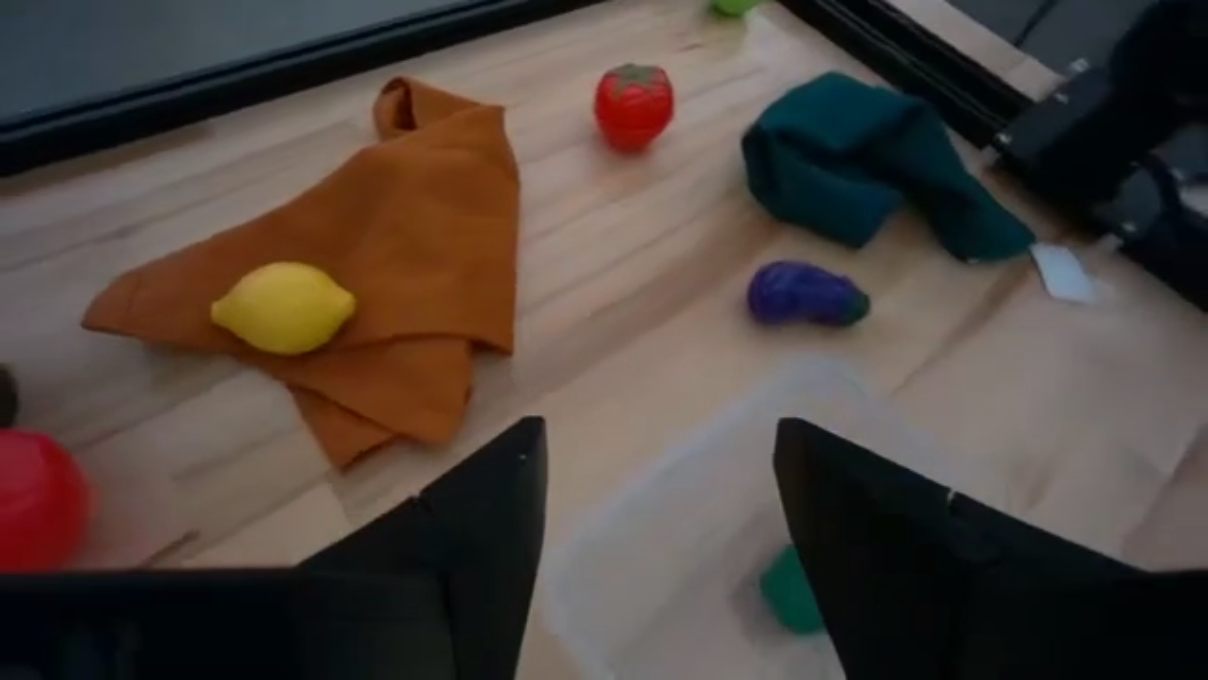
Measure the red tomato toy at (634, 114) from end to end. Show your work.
Actual span ≈ 5.4 cm
Endpoints: (634, 65), (634, 150)
Span in the image = 150 − 65 = 85 px
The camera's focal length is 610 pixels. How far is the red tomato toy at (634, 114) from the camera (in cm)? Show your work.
Depth = focal length × actual span ÷ span in the image = 610 × 5.4 ÷ 85 = 38.8 cm
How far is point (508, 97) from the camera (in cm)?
43.9
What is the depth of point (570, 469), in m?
0.30
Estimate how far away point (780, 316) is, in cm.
35.3
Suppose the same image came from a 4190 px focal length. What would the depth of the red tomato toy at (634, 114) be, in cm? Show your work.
Depth = focal length × actual span ÷ span in the image = 4190 × 5.4 ÷ 85 = 266.2 cm
